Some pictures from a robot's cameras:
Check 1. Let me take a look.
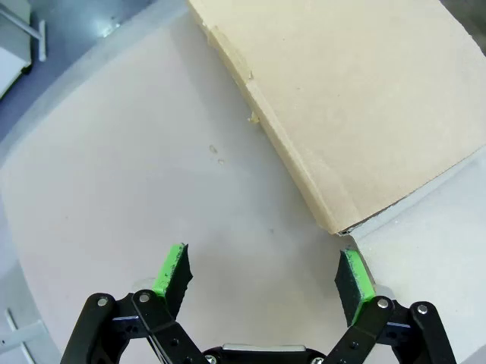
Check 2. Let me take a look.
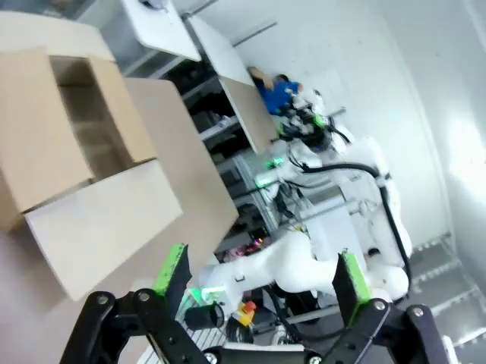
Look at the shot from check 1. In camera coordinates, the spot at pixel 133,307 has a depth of 9.4 centimeters.
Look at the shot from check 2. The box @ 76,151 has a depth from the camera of 34.4 centimeters.
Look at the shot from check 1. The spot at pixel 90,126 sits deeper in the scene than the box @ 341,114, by 14.8 centimeters.
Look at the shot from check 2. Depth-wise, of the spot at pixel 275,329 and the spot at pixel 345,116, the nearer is the spot at pixel 275,329.
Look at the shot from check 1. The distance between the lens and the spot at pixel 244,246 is 23.7 centimeters.
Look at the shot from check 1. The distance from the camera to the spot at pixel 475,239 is 20.1 centimeters.
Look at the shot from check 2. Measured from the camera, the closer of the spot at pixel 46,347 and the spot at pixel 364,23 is the spot at pixel 46,347.
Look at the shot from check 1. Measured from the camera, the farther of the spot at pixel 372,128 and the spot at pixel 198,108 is the spot at pixel 198,108.
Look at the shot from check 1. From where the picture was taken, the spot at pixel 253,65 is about 14.1 centimeters away.
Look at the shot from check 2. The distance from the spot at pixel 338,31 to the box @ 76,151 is 322.0 centimeters.
